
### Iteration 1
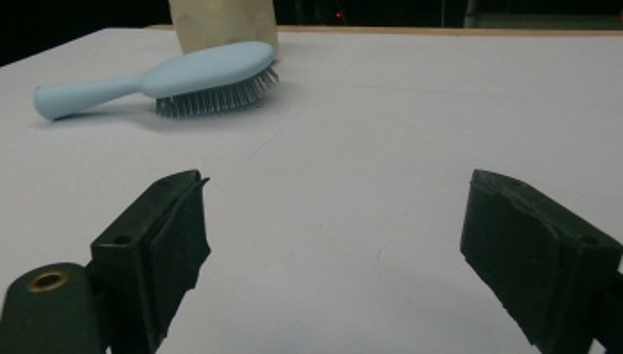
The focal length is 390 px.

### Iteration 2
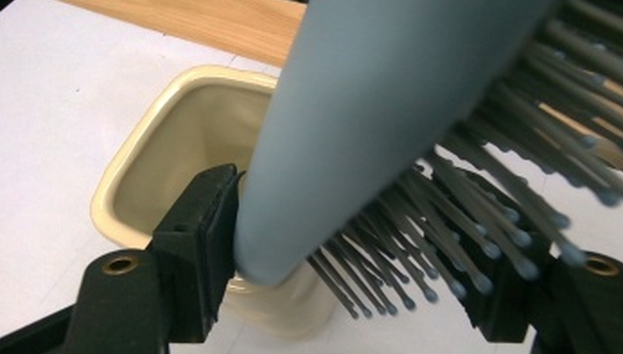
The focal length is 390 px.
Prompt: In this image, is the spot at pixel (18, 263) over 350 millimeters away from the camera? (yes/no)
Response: no

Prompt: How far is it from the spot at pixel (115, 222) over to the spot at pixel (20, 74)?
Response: approx. 308 millimeters

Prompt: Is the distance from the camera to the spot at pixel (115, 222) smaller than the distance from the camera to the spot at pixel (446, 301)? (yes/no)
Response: yes

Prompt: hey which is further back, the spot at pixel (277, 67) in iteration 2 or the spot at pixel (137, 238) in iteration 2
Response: the spot at pixel (277, 67) in iteration 2

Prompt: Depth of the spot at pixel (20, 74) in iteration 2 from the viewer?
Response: approx. 343 millimeters

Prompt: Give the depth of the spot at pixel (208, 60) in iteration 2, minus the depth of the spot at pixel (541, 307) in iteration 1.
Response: 251 millimeters

